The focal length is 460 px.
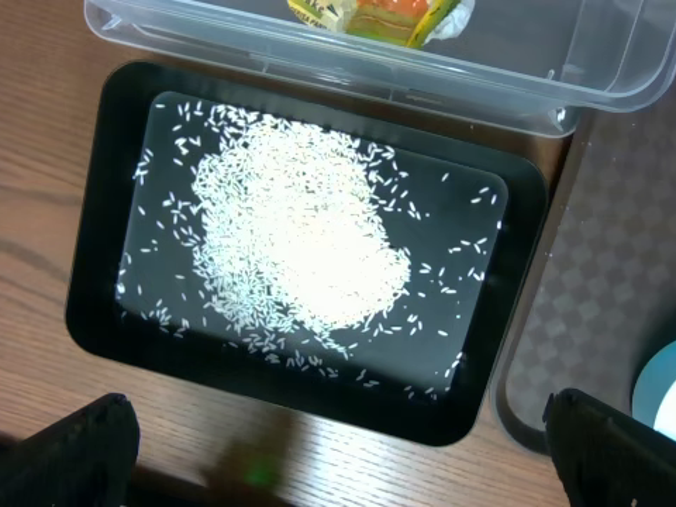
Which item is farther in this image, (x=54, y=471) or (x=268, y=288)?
(x=268, y=288)

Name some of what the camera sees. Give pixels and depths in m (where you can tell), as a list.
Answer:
- black tray (107, 211): 0.301 m
- clear tub (589, 78)
- green-yellow wrapper (375, 17)

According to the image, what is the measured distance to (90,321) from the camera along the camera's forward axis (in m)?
0.31

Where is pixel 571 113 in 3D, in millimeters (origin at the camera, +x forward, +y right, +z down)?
(286, 146, -88)

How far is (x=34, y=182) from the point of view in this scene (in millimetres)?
322

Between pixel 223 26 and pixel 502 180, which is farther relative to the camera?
pixel 502 180

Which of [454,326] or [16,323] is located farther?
[16,323]

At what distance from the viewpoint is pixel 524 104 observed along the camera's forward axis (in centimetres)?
27.7

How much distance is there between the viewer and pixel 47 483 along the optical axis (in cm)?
6.8

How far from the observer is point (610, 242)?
30.2cm

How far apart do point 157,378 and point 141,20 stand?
24.2 cm

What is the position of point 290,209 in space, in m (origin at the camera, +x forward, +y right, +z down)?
(0.309, -0.032, -0.030)

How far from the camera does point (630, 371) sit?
1.027ft

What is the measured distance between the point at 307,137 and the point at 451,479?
0.872 ft

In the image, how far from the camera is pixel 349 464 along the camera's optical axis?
0.34 meters

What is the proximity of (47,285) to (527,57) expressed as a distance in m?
0.37

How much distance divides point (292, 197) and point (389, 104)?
8.8 centimetres

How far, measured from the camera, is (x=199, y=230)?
31.5cm
